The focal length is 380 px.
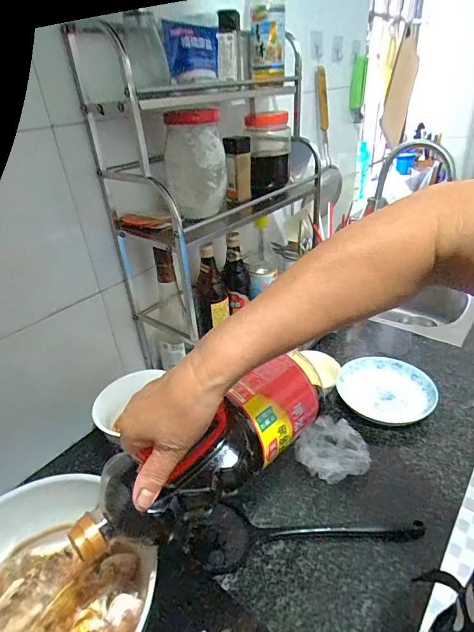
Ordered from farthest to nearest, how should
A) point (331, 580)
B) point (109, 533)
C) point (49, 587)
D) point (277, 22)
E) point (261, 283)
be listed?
point (261, 283), point (277, 22), point (331, 580), point (49, 587), point (109, 533)

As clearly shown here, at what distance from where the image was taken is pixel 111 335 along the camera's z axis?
70.1 cm

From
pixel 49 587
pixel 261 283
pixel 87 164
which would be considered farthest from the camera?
pixel 261 283

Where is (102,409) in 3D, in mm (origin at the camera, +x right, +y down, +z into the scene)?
(-221, 153, 626)

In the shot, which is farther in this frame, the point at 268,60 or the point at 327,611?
the point at 268,60

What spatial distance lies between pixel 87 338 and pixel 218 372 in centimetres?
46.7

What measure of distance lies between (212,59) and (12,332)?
0.533 m

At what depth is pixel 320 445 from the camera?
623 mm

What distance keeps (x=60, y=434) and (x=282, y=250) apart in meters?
0.624

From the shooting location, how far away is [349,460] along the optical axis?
1.895ft

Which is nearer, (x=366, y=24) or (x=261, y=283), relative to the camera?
(x=261, y=283)

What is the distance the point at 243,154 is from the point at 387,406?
0.523 meters

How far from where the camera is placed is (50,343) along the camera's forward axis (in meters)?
0.649

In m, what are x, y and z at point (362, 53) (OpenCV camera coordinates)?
(0.335, -0.699, 1.016)

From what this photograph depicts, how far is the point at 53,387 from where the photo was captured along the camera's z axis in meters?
0.670

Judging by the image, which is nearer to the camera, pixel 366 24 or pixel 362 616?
pixel 362 616

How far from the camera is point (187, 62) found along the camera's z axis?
1.896 ft

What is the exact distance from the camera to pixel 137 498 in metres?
0.303

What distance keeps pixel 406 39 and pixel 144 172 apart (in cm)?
122.0

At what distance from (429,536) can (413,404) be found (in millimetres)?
233

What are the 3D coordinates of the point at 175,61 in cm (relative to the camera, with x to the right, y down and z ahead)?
(-9.1, -37.7, 56.5)

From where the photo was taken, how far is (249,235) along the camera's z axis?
92.4 cm

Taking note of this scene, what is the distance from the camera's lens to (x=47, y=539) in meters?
0.470
